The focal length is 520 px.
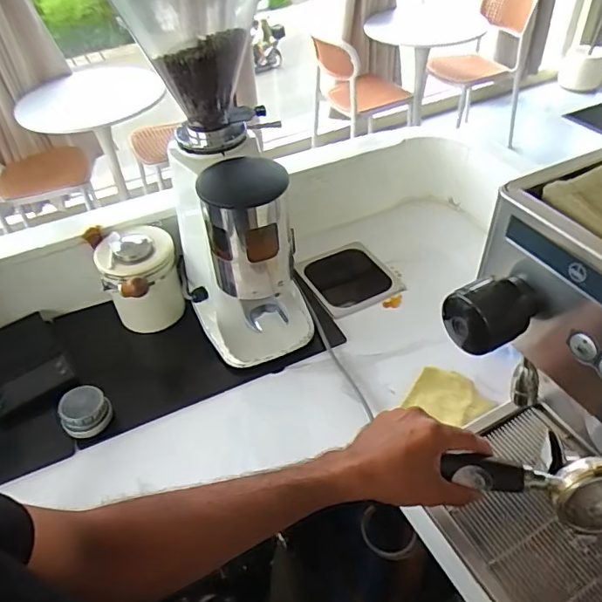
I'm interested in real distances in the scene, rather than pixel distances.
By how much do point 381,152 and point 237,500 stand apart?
0.79 metres

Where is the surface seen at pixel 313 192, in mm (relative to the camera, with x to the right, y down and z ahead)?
(25, -212, 1020)

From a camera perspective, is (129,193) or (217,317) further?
(129,193)

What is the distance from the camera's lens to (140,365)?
90.7cm

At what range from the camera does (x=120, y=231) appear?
84.9 centimetres

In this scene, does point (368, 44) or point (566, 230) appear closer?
point (566, 230)

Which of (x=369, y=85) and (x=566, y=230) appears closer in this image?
(x=566, y=230)

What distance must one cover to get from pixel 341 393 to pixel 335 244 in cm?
34.7

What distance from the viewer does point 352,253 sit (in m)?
1.04

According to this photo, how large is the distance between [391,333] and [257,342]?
0.23 m

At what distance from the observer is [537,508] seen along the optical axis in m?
0.55

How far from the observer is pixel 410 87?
7.831 feet

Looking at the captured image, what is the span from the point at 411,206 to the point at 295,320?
16.90 inches

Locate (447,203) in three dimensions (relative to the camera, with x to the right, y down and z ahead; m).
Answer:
(0.313, -0.208, 1.120)

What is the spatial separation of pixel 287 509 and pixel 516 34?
107.58 inches

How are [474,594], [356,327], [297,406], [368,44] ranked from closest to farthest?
[474,594] < [297,406] < [356,327] < [368,44]

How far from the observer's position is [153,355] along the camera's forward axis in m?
0.91

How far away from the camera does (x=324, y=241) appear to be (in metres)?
1.05

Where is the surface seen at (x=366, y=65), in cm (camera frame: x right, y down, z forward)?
(30.1, -107.3, 238.6)

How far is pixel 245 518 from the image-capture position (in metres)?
0.44

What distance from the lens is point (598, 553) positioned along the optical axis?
1.704ft

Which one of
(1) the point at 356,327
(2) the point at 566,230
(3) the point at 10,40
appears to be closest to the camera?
(2) the point at 566,230

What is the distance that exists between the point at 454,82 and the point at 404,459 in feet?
8.35
